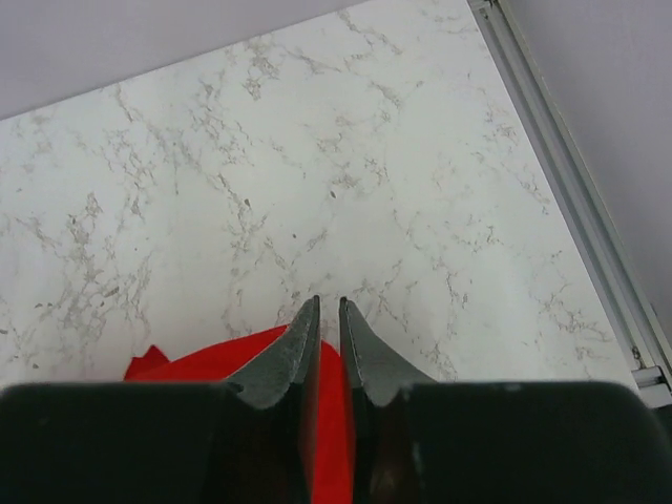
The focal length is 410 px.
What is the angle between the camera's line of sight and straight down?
22 deg
